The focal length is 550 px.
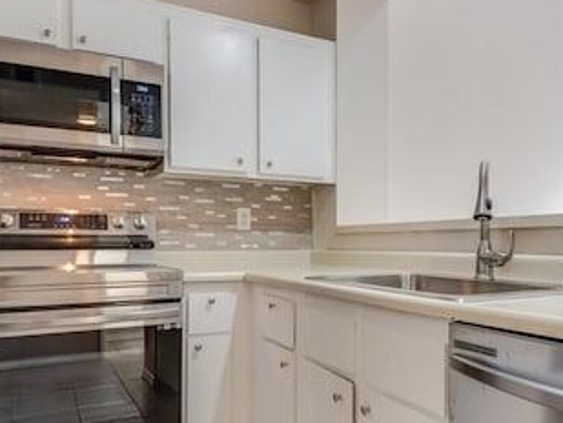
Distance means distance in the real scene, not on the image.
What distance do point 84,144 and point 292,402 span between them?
49.5 inches

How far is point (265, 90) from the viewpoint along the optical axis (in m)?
2.66

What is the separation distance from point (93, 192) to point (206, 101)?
0.64m

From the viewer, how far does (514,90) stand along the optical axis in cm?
399

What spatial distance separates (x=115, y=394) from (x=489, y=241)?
145cm

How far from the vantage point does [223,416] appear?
228 cm

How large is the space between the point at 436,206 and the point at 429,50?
4.05 ft

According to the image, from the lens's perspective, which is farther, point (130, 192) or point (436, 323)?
point (130, 192)

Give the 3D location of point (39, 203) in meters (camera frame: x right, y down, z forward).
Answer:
(-0.99, -0.03, 2.49)

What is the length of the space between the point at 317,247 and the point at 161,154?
0.98m

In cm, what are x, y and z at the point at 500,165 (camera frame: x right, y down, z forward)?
(169, -36, 401)

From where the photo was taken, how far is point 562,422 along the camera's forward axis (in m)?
0.85

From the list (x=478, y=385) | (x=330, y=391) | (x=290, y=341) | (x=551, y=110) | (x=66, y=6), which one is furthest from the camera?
(x=551, y=110)

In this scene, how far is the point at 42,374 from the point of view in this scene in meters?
1.95

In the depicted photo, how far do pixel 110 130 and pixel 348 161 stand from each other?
113 cm

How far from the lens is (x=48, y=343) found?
1962 millimetres

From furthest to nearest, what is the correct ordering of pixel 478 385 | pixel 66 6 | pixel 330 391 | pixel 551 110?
pixel 551 110, pixel 66 6, pixel 330 391, pixel 478 385

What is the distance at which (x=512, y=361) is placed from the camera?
3.14 feet

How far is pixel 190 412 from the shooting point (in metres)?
2.24

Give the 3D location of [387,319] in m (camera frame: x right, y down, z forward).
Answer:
(0.27, 0.28, 1.36)

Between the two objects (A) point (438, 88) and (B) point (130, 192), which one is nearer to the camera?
(B) point (130, 192)

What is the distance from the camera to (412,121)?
424 centimetres
